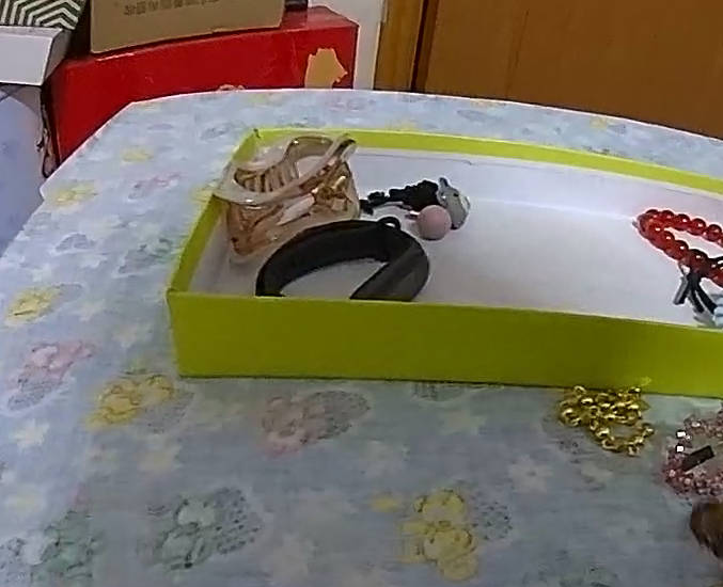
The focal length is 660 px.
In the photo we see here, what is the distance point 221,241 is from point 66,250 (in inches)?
3.49

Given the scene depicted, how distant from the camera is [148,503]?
17.5 cm

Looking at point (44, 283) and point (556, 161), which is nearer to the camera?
point (44, 283)

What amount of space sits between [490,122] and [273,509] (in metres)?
0.35

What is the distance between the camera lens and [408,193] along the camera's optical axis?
12.32 inches

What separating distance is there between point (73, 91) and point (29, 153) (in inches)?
3.59

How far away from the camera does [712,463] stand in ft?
0.61

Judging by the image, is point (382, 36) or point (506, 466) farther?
point (382, 36)

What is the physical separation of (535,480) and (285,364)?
0.09 meters

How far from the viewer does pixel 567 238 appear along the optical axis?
307 millimetres

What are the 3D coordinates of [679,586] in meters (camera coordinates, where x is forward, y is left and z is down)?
(0.150, -0.086, 0.078)

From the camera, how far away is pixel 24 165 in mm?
692

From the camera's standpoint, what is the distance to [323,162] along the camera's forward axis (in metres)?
0.27

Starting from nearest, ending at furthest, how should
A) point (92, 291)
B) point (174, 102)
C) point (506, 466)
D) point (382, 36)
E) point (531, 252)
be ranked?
point (506, 466) < point (92, 291) < point (531, 252) < point (174, 102) < point (382, 36)

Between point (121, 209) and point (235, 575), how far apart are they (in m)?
0.23

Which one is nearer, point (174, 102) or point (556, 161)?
point (556, 161)

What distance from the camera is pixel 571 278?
277 millimetres

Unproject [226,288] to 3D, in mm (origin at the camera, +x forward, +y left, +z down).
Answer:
(257, 53, -4)

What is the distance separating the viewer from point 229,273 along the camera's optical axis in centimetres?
26.5

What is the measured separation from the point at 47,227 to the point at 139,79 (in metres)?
0.51

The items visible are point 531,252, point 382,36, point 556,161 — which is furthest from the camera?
point 382,36

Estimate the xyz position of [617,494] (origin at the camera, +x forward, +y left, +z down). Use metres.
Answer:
(0.178, -0.076, 0.059)

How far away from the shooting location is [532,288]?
267 mm
